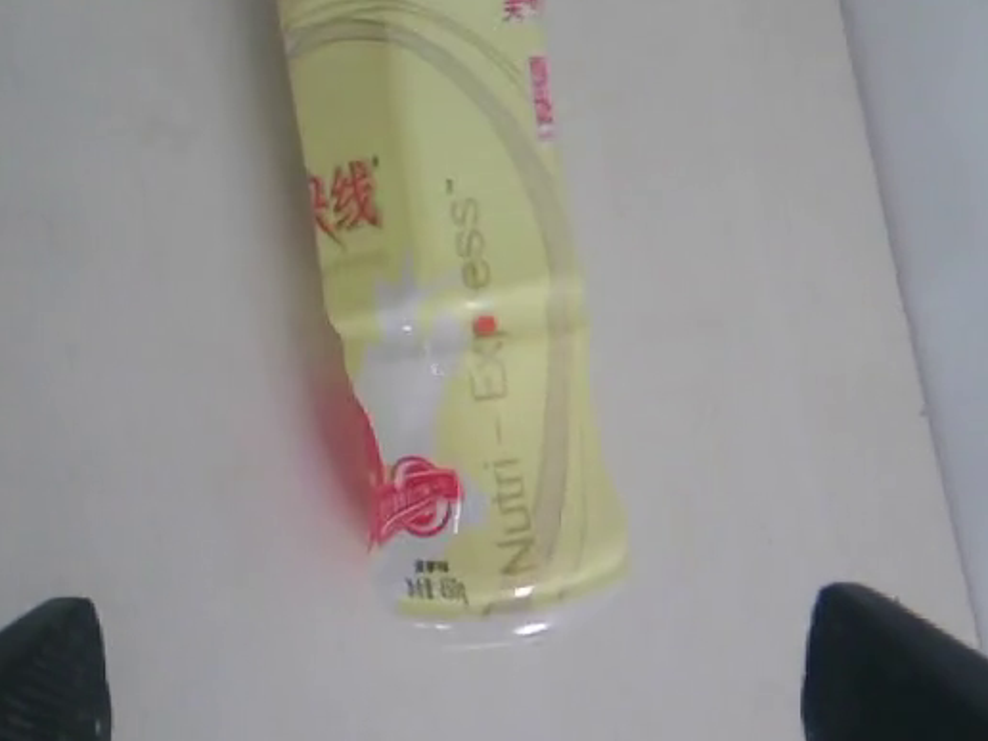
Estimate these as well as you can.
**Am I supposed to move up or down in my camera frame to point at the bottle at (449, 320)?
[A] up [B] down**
A

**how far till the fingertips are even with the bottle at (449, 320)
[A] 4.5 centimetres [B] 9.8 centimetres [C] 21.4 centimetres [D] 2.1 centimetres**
B

